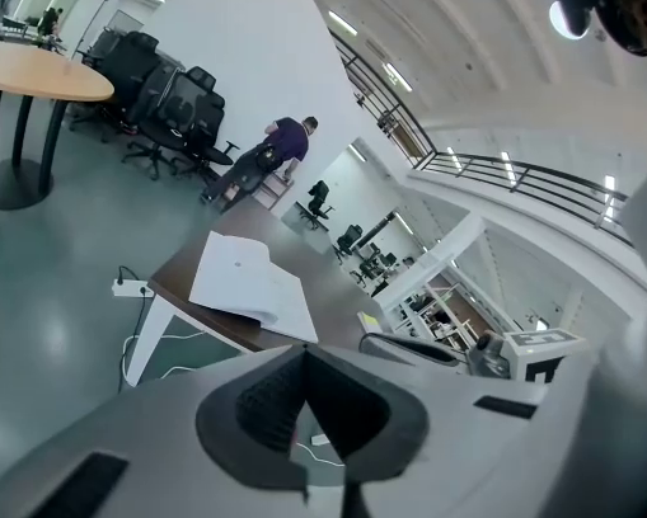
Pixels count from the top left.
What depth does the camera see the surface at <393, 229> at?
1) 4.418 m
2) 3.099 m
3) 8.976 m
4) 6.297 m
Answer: 4) 6.297 m
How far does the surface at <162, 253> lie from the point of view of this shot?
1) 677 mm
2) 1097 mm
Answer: 2) 1097 mm
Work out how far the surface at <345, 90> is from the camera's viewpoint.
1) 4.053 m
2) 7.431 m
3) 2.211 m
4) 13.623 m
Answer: 3) 2.211 m
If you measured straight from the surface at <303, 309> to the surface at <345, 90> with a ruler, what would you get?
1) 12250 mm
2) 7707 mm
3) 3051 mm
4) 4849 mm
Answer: 3) 3051 mm
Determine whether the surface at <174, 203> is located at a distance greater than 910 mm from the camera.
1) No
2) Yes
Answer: 2) Yes
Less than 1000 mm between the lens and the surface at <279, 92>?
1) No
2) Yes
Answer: 1) No
